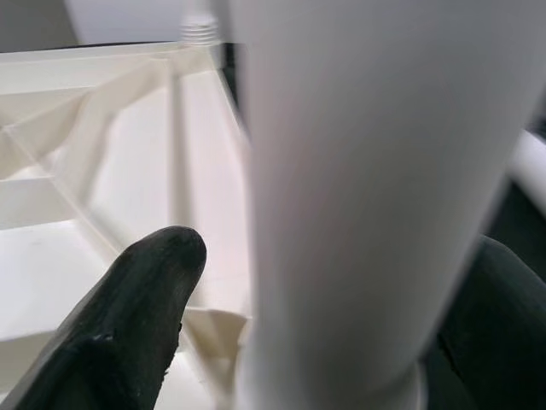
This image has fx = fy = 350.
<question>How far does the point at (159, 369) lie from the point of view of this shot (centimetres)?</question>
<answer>6.7 centimetres</answer>
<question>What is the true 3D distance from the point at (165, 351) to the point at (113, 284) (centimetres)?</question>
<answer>1.7 centimetres</answer>
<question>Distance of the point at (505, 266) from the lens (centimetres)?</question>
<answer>7.2 centimetres</answer>
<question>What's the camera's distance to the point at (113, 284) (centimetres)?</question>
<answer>6.6 centimetres</answer>
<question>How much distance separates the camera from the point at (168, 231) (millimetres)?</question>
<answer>89 millimetres</answer>
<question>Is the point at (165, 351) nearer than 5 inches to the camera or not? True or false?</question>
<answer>true</answer>
